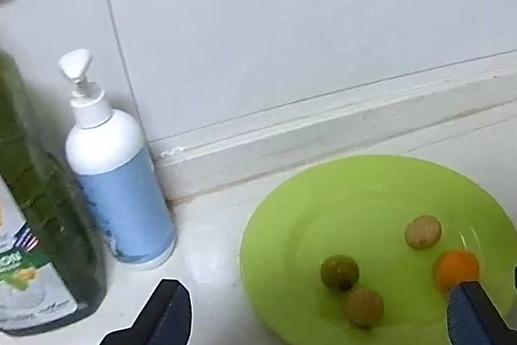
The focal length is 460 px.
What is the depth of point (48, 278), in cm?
27.8
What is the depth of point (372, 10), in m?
0.414
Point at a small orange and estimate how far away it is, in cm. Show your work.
Location: (457, 269)
Opposite edges: (433, 279), (477, 258)
Size in the image = √((477 - 433)² + (279 - 258)²) = 49 px
True size ≈ 3.6 cm
Distance = focal length × true size / size in the image = 460 × 3.6 / 49 = 33.8 cm
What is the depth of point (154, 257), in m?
0.352
